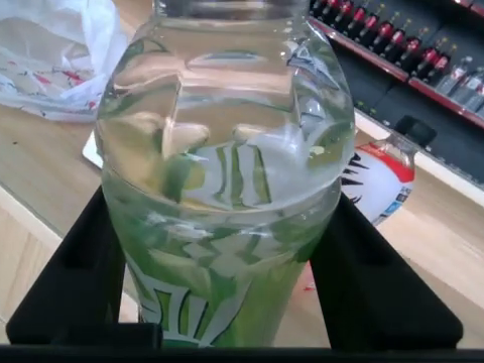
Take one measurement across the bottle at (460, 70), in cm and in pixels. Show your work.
Actual size ≈ 24.7 cm
Endpoints: (439, 92), (472, 58)
Size in the image = √((472 - 439)² + (92 - 58)²) = 47 px
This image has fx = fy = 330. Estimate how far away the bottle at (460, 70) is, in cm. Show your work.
Depth = focal length · actual size / size in the image = 330 · 24.7 / 47 = 173.4 cm
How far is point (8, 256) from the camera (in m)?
0.313
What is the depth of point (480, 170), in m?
1.684
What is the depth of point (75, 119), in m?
0.430
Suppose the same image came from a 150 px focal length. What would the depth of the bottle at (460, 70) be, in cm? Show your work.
Depth = focal length · actual size / size in the image = 150 · 24.7 / 47 = 78.8 cm
